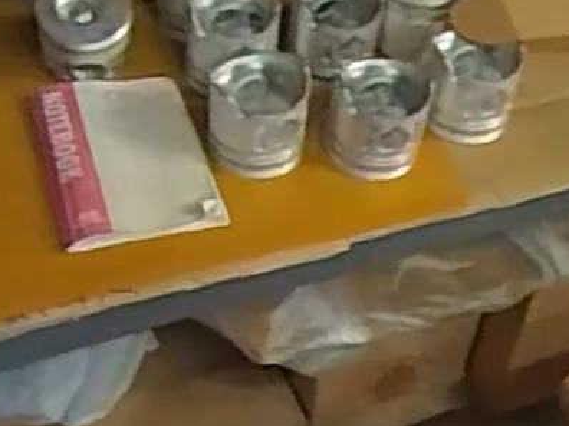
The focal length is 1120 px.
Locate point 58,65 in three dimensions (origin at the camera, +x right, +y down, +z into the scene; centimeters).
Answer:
(-22.8, -14.9, 113.0)

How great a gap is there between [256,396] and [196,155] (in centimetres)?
50.1

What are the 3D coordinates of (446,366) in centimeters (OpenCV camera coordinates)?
(21.1, 20.1, 145.7)

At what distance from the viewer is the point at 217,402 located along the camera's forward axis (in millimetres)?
1442

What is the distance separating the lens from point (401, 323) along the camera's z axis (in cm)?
124.9

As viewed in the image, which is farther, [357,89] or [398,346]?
[398,346]

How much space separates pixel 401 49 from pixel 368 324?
312mm

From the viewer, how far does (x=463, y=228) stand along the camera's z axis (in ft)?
3.69

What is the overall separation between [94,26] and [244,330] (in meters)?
0.34

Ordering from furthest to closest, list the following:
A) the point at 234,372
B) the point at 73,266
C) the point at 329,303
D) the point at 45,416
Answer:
the point at 234,372
the point at 45,416
the point at 329,303
the point at 73,266

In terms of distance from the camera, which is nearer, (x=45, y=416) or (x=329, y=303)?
(x=329, y=303)

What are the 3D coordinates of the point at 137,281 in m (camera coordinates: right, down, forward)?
(-0.126, 0.059, 0.960)

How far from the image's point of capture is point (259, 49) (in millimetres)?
1072

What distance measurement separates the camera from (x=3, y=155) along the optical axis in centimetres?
105.2

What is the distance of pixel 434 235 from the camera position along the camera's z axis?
3.687 ft

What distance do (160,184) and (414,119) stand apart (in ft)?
0.79

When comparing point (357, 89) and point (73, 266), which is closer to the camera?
point (73, 266)

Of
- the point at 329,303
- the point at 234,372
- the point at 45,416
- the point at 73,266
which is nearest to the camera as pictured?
the point at 73,266

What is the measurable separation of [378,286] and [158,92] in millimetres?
334

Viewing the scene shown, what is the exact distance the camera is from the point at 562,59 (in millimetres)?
1191

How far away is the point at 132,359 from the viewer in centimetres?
137.7

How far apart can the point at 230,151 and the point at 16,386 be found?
482 mm

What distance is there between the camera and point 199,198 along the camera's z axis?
3.327ft
